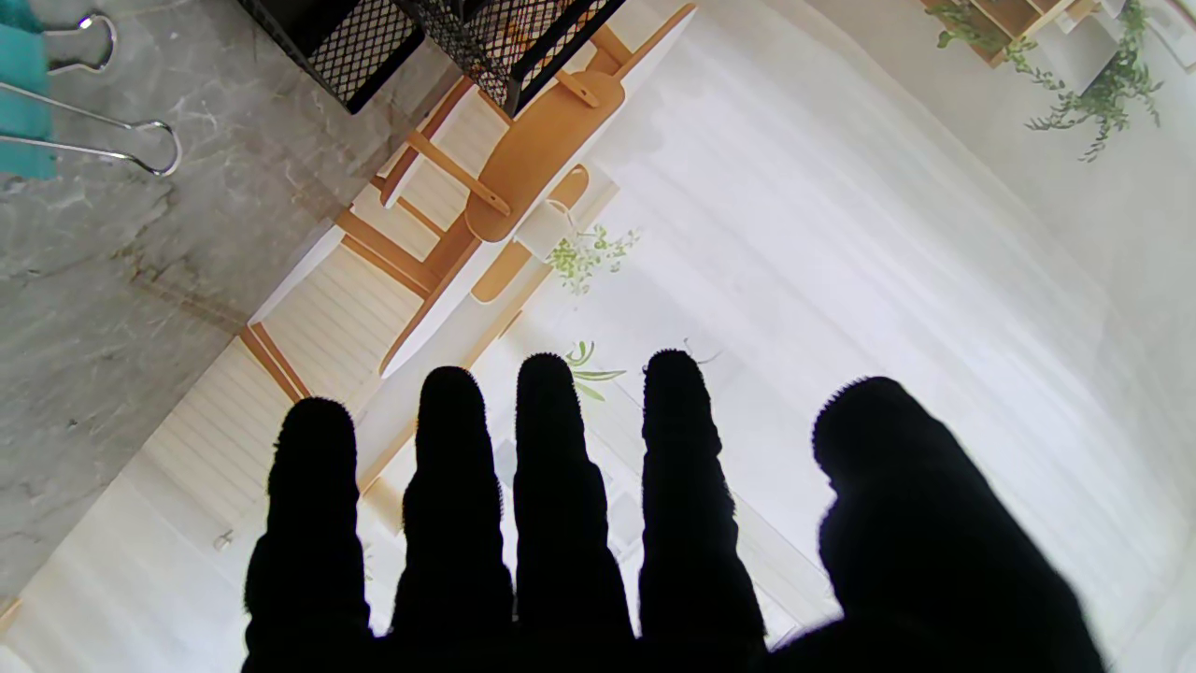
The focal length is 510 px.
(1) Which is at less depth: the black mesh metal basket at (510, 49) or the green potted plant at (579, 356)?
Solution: The black mesh metal basket.
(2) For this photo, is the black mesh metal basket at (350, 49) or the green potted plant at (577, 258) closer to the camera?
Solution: The black mesh metal basket.
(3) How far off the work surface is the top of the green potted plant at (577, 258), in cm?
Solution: 20.1 cm.
